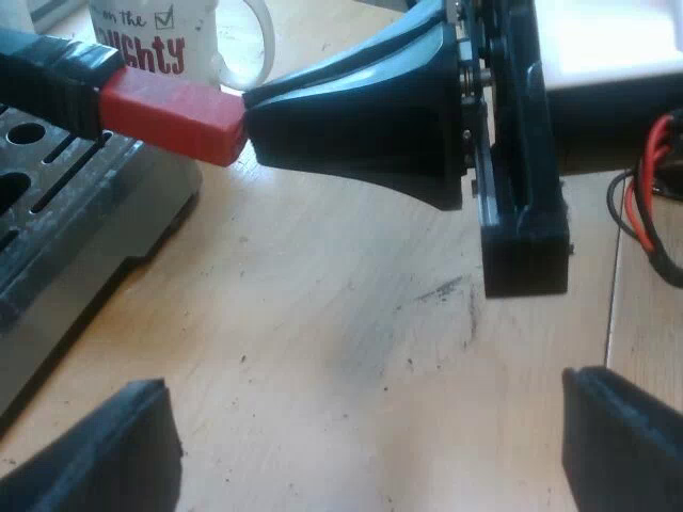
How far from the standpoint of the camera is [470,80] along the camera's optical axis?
0.575 feet

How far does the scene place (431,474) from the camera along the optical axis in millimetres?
291

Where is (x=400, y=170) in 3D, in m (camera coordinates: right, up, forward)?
(0.015, 0.030, 0.189)

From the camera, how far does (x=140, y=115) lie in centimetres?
21.2

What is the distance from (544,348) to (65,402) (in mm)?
239

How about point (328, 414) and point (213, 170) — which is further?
point (213, 170)

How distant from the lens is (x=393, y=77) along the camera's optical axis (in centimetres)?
17.8

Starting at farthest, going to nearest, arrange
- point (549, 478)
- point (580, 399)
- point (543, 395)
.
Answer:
point (543, 395)
point (549, 478)
point (580, 399)

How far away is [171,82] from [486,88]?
0.105m

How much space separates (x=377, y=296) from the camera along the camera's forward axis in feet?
1.180

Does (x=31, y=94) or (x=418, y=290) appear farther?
(x=418, y=290)

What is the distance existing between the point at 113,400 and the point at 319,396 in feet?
0.698

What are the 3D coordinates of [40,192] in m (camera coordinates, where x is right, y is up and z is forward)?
(-0.150, 0.039, 0.315)

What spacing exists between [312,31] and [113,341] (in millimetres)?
338

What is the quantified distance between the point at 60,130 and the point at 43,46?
137mm

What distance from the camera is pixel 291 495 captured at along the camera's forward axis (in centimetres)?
28.0

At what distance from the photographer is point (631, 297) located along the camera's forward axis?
0.375 metres

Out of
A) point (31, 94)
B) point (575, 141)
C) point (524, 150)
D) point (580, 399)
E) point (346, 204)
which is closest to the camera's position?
point (580, 399)

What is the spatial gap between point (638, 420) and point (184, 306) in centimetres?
28.3

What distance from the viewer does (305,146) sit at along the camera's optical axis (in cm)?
19.7

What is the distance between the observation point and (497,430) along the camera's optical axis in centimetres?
30.9

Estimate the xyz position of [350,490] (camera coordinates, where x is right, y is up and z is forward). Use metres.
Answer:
(0.000, -0.095, 0.283)

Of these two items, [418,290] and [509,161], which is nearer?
[509,161]
